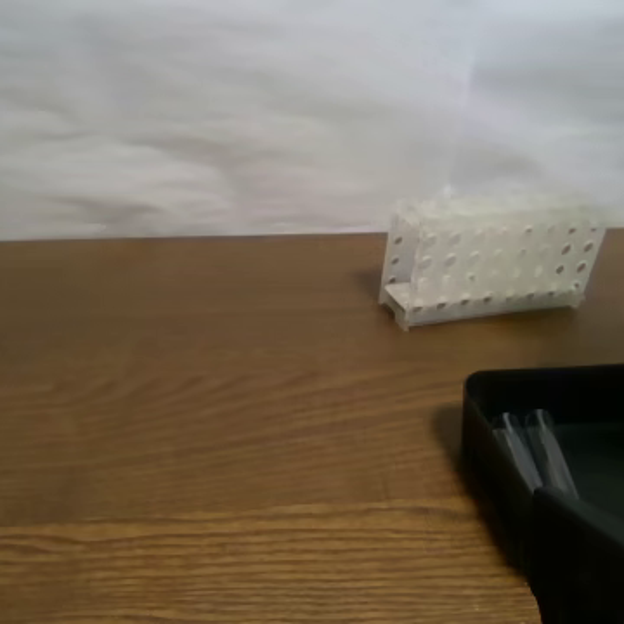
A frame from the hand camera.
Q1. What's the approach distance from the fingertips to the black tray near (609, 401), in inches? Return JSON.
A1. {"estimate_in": 9.6}

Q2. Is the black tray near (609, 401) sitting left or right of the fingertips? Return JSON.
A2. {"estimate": "right"}

